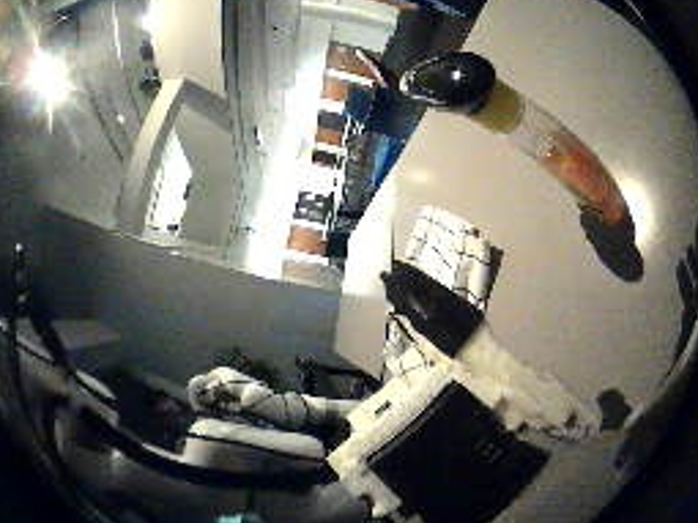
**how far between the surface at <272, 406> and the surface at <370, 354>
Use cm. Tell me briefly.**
37.0 centimeters

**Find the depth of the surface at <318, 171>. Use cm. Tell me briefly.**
Maybe 545.2 centimeters.

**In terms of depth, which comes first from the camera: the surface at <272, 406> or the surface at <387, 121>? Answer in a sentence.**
The surface at <272, 406> is in front.

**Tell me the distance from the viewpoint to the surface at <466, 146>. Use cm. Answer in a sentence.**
I'd estimate 38.2 centimeters.

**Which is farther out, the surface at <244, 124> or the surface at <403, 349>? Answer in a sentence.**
The surface at <244, 124> is deeper.

